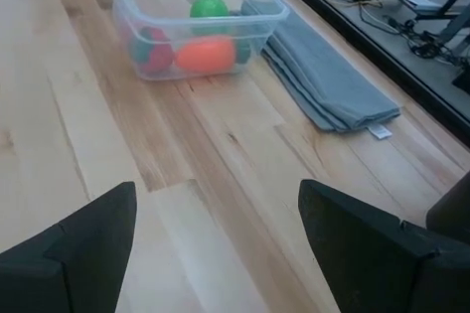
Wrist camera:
gripper pushed 50 cm where it points... still short of the cloth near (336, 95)?
No
Side offset from my fingertips to the cloth?
Right by 16.6 cm
